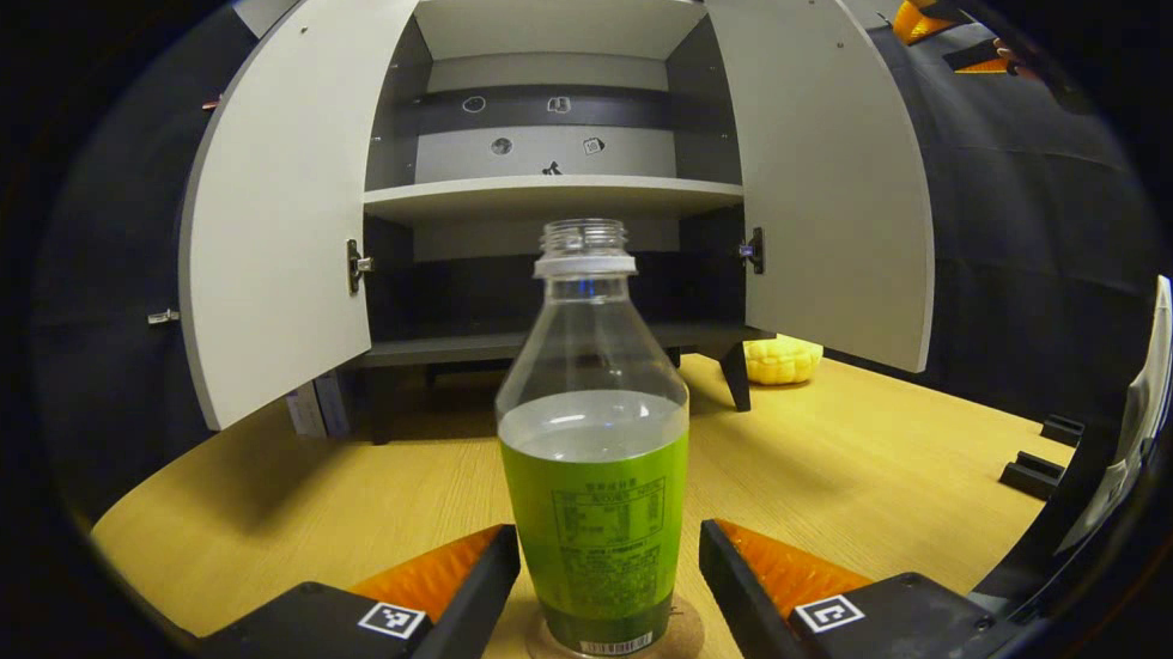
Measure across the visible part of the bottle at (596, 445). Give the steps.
Physical size ≈ 5.7 cm
Edges: (501, 450), (688, 441)
Size in the image = √((688 - 501)² + (450 - 441)²) = 187 px
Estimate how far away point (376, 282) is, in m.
0.403
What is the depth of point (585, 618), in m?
0.113
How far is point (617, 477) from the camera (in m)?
0.101
